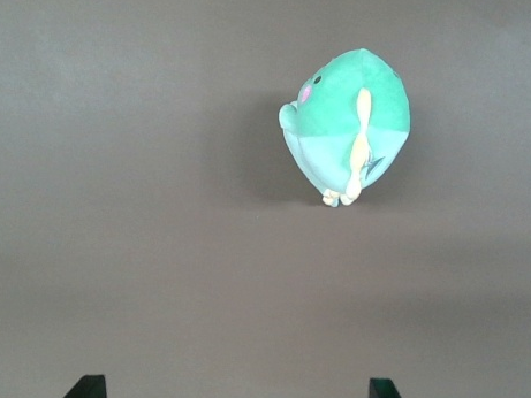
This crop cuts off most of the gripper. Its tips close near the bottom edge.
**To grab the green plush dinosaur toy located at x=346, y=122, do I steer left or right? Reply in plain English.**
In this image, the green plush dinosaur toy located at x=346, y=122 sits on the gripper's right.

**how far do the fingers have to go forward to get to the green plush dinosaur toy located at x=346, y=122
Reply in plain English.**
Only counting the approach direction, the green plush dinosaur toy located at x=346, y=122 is forward of the fingertip plane by 236 mm.

